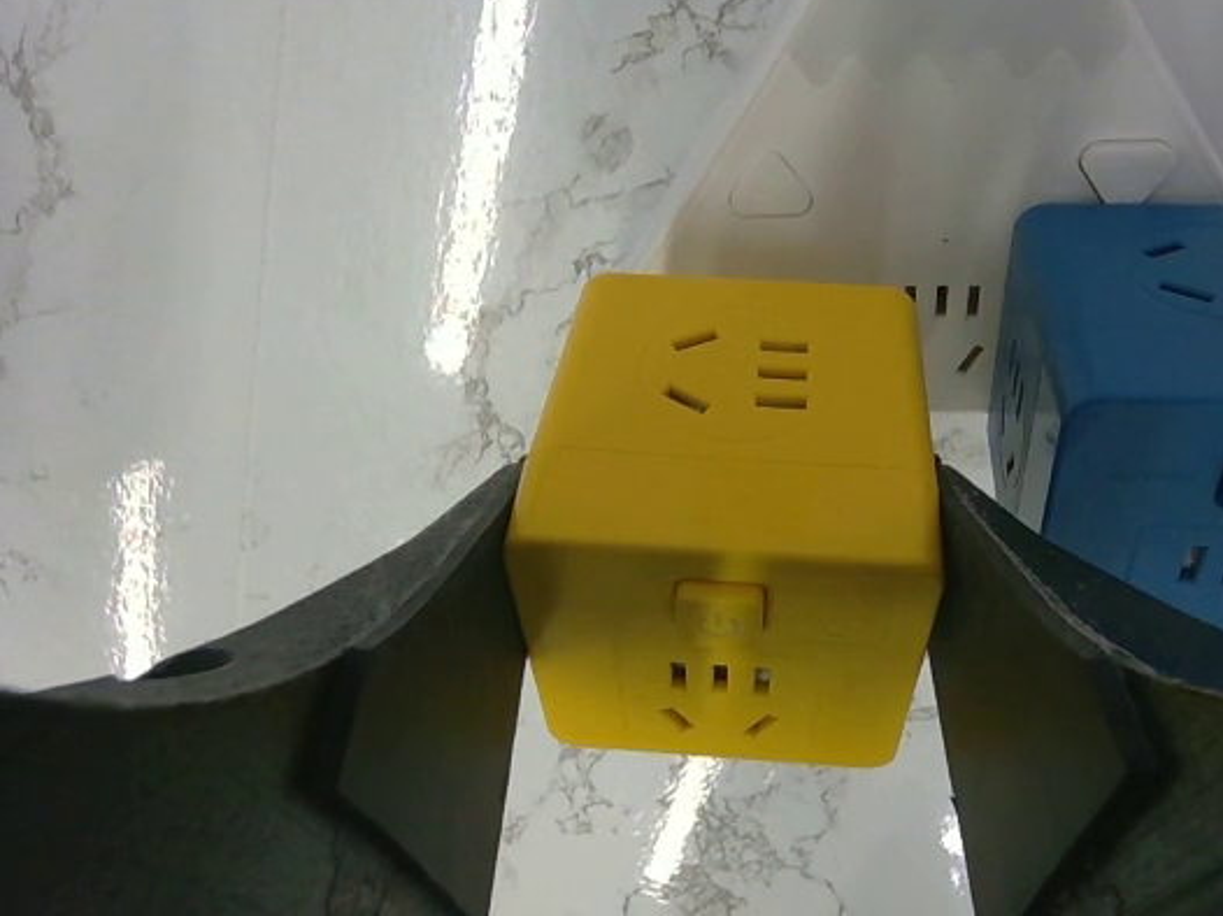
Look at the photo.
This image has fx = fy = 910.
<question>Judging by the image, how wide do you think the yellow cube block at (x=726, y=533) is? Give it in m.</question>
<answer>I'd estimate 0.057m.</answer>
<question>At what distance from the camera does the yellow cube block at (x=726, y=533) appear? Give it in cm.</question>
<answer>The depth is 11.9cm.</answer>
